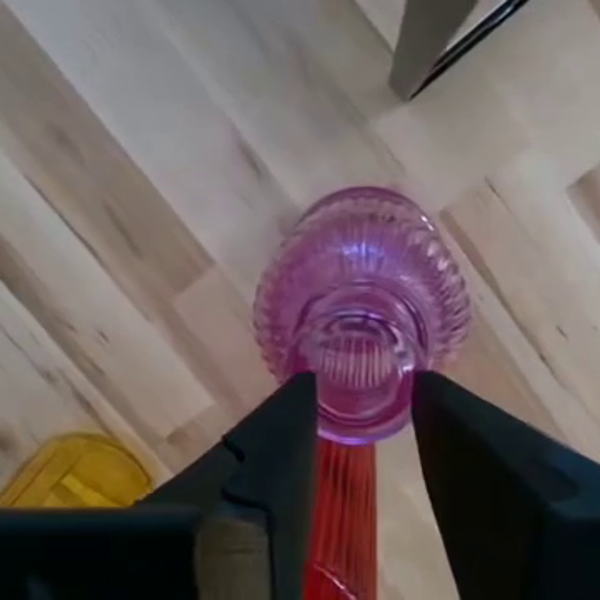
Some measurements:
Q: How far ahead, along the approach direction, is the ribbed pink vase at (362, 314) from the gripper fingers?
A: 20 millimeters.
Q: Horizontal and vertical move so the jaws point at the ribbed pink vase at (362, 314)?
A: Left by 2 millimeters, up by 9 millimeters.
